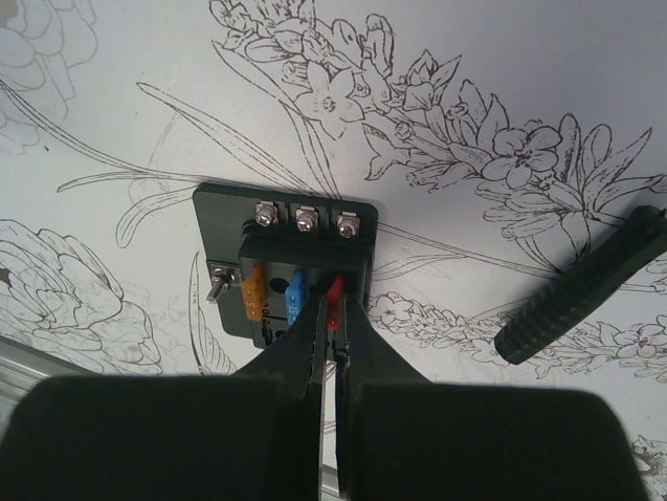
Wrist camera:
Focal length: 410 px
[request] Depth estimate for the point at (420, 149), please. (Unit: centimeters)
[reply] approx. 13.1 cm
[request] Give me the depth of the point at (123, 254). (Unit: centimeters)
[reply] approx. 19.4 cm
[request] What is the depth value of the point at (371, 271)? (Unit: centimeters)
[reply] approx. 15.5 cm
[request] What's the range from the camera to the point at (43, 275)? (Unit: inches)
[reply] approx. 8.6 in
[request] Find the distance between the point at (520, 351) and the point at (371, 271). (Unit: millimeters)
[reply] approx. 64 mm
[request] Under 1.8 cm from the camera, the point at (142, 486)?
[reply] no
